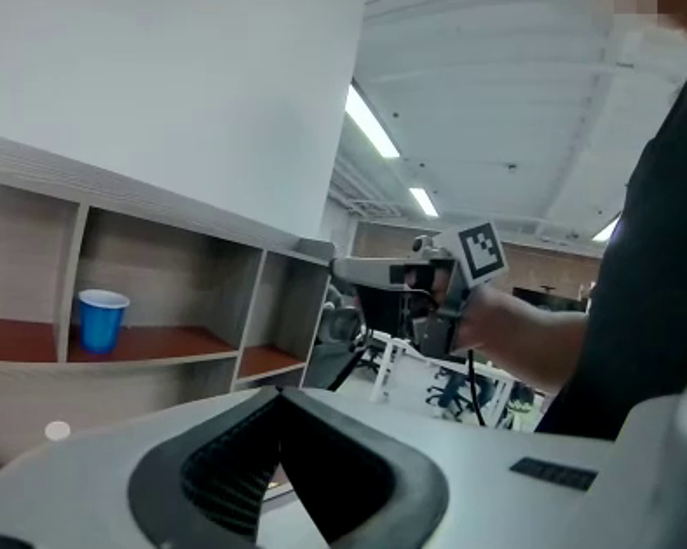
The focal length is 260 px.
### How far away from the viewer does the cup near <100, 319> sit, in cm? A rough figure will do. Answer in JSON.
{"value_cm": 25}

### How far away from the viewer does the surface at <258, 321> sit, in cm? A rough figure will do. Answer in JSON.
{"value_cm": 69}

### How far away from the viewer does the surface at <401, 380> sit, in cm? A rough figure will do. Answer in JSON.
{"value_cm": 375}

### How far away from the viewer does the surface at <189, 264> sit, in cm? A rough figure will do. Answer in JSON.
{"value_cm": 47}

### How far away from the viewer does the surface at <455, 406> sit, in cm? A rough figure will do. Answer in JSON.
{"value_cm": 293}

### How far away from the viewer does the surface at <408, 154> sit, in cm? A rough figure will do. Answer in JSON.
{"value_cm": 316}

